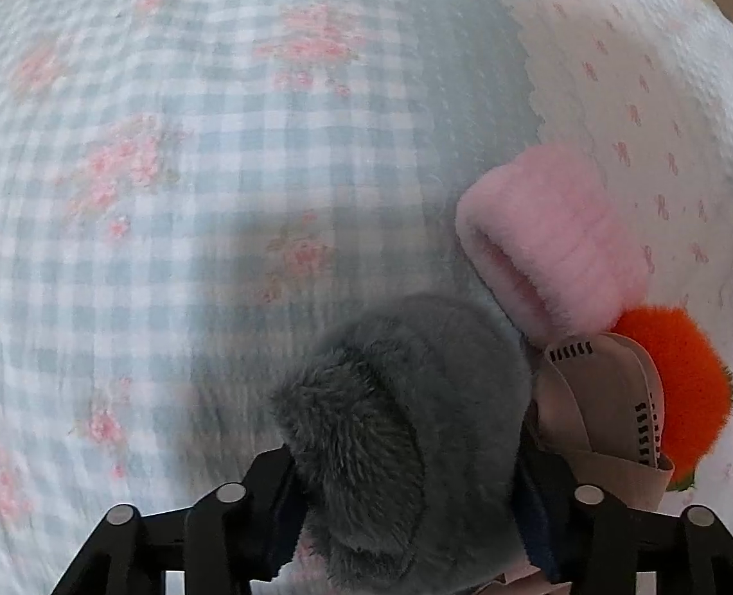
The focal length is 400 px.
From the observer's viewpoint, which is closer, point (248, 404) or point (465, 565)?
point (465, 565)

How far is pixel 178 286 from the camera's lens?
12.6 cm

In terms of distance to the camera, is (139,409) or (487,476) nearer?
(487,476)

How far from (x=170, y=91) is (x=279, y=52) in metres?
0.049

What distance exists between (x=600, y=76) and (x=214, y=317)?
0.241 m

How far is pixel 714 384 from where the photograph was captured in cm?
10.1

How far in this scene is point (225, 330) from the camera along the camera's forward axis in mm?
126

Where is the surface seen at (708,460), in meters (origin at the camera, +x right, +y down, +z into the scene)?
(0.202, 0.095, 0.155)

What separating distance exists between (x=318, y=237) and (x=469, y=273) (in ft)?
0.183

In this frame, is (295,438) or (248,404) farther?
(248,404)

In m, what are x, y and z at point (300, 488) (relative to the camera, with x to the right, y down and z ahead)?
(-0.017, 0.046, 0.088)

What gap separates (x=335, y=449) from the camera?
87 mm

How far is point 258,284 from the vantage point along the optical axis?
0.131m

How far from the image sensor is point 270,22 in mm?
147

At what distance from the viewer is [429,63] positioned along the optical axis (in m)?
0.156

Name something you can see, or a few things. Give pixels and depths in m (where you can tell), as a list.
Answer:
- grey fluffy roll (404,434): 0.085 m
- pink fluffy roll (552,240)
- bed (167,138): 0.132 m

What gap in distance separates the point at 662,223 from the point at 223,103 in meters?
0.222

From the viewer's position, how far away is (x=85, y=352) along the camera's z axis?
0.117 m
